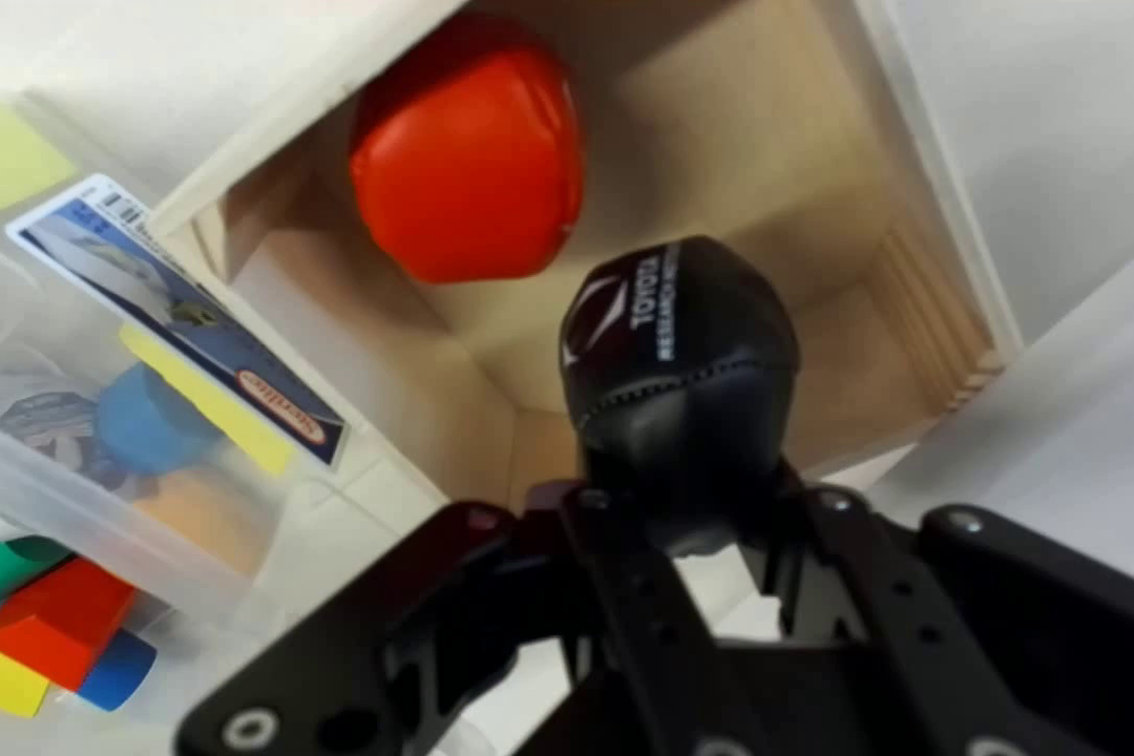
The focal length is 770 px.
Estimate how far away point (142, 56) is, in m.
0.195
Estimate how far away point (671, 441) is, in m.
0.136
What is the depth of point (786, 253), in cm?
21.5
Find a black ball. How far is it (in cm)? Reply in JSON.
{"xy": [689, 347], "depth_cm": 13.4}
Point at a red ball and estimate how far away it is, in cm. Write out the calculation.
Position in the image: (471, 173)
Endpoints: (349, 157), (582, 141)
Apparent size = √((582 - 349)² + (157 - 141)²) = 234 px
Real size ≈ 4.8 cm
Depth = focal length × real size / apparent size = 770 × 4.8 / 234 = 15.8 cm
